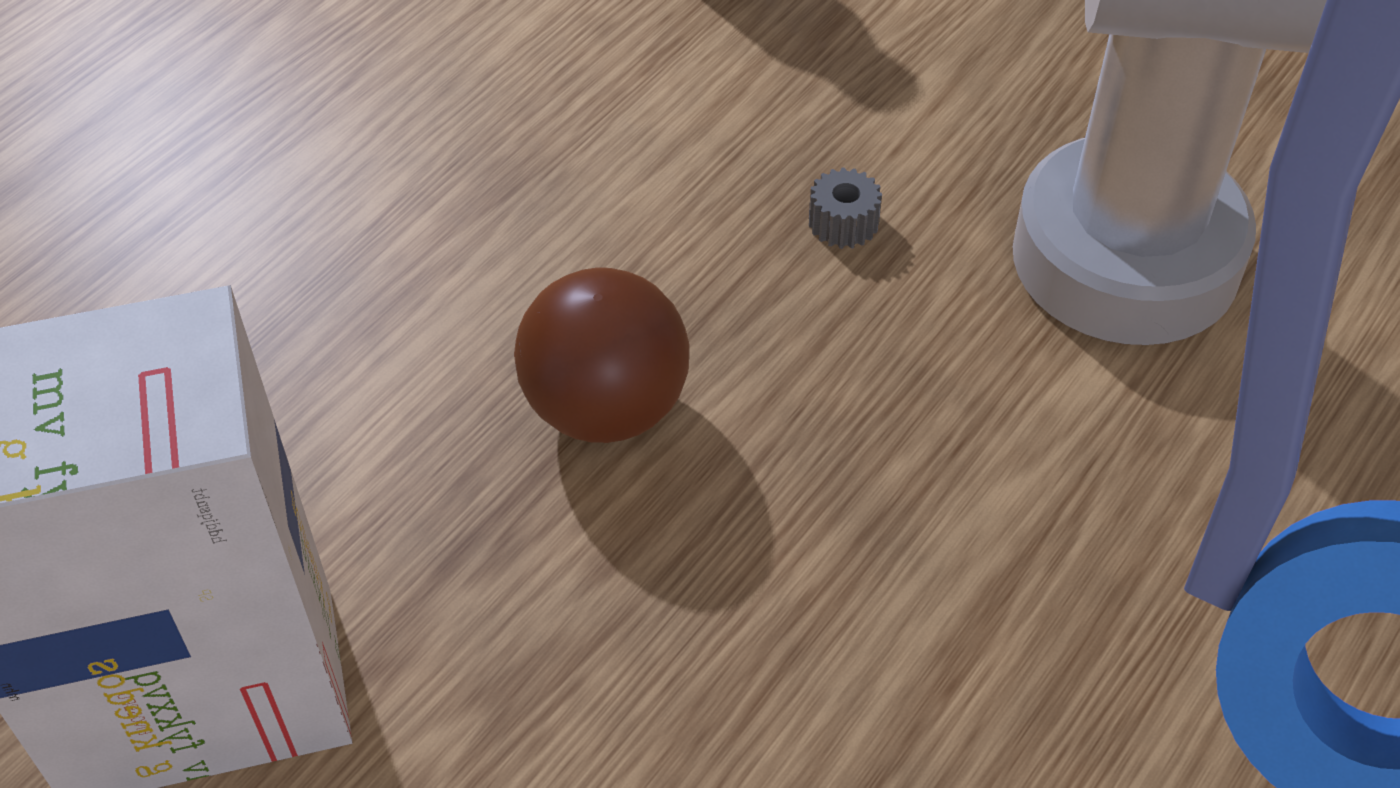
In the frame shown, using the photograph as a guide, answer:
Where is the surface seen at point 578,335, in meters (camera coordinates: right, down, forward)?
(-0.044, -0.021, 0.628)

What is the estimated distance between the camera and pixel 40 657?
1.677ft

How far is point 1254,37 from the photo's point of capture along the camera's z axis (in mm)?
591

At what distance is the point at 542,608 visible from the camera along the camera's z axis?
0.631 meters

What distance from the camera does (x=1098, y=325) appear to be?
698 millimetres

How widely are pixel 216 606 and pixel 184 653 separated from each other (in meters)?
0.026

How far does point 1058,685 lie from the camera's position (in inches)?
24.04

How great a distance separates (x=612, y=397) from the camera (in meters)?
0.632

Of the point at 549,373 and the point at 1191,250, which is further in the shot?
the point at 1191,250

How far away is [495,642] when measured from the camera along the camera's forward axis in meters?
0.622

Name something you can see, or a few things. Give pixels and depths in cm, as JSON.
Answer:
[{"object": "gear", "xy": [845, 208], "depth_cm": 72.8}]

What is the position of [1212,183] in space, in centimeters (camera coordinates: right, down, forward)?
(19.7, -8.1, 66.5)

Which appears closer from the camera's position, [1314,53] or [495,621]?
[1314,53]

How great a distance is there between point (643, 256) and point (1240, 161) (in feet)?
0.887

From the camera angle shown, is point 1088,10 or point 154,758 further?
point 1088,10

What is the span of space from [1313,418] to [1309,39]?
0.540ft

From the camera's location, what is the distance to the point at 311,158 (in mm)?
774

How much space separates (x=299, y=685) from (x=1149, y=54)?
1.197ft
